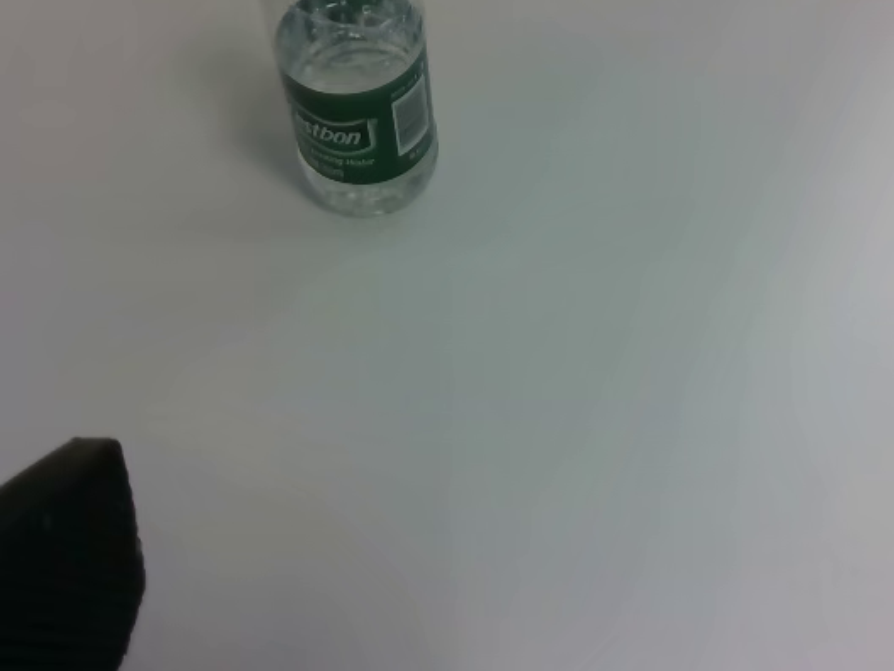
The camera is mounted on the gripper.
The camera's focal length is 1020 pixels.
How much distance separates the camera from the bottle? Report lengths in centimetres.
36
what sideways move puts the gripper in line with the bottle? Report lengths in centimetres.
7 left
